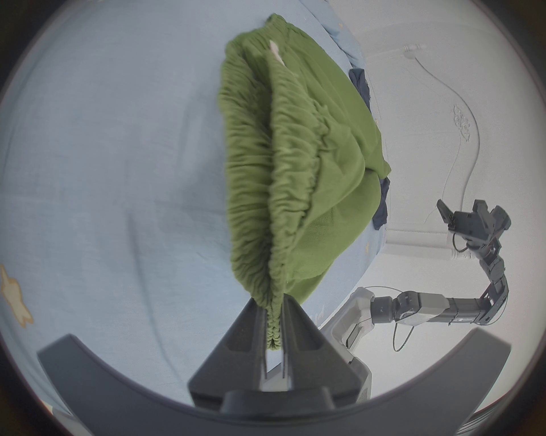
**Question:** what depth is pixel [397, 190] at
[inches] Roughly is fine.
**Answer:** 26 inches

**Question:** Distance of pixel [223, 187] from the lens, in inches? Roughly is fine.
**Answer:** 4 inches

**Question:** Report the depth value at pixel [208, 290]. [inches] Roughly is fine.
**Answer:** 3 inches

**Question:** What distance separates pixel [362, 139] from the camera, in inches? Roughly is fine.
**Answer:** 6 inches

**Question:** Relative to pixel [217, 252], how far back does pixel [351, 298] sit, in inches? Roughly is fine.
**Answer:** 11 inches

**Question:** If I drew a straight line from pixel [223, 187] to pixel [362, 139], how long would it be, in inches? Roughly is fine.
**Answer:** 7 inches

